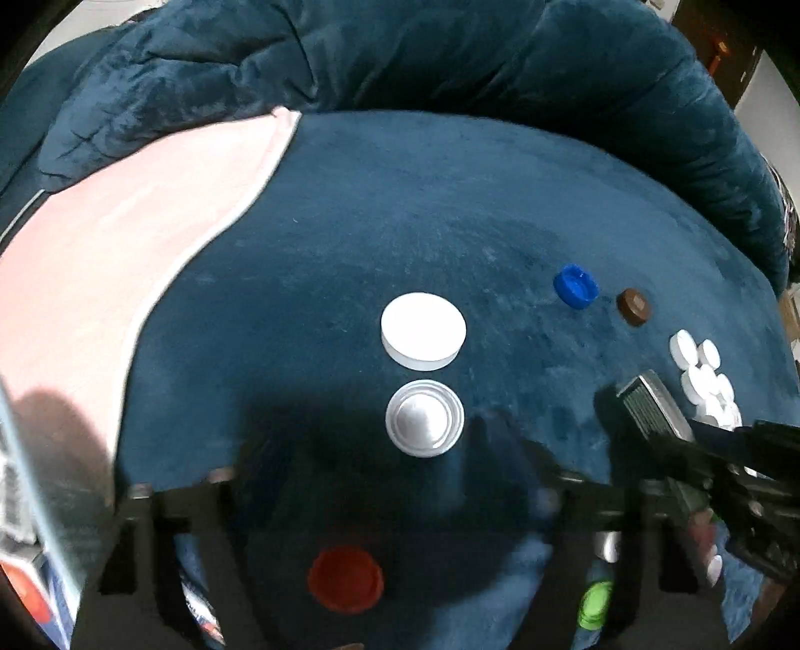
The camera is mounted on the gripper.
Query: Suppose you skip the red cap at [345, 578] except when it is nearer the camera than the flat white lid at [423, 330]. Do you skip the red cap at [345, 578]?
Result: No
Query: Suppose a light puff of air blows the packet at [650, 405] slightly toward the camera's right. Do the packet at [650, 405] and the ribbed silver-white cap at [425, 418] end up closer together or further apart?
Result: Further apart
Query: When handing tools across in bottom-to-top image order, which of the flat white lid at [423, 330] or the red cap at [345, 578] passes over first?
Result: The red cap
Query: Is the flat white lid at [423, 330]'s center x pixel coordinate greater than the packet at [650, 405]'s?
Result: No
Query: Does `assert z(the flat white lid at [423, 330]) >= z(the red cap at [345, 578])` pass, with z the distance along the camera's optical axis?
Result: Yes
